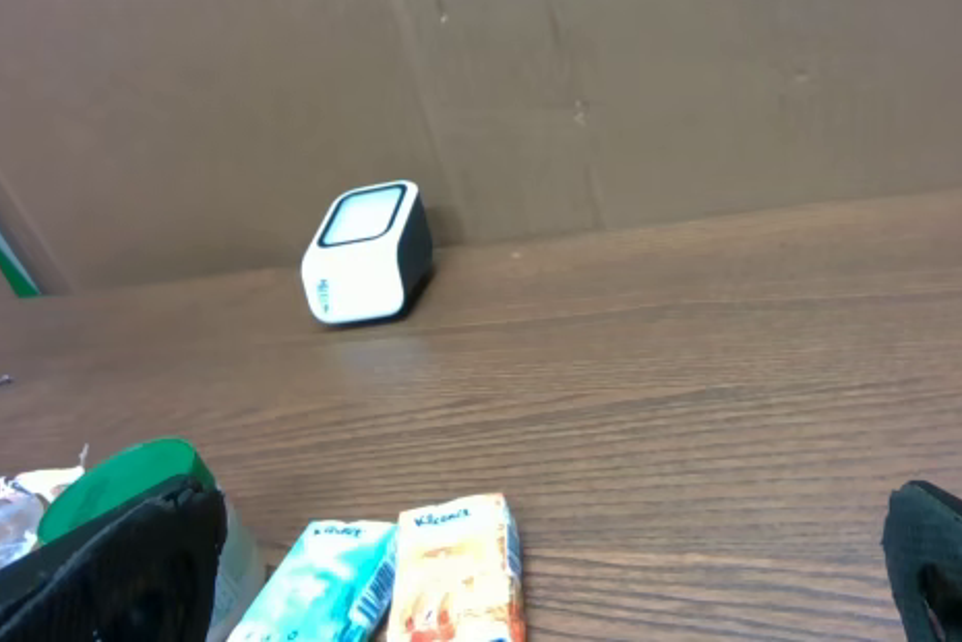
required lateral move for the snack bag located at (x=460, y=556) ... left
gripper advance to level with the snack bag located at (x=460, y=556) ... 14.2 cm
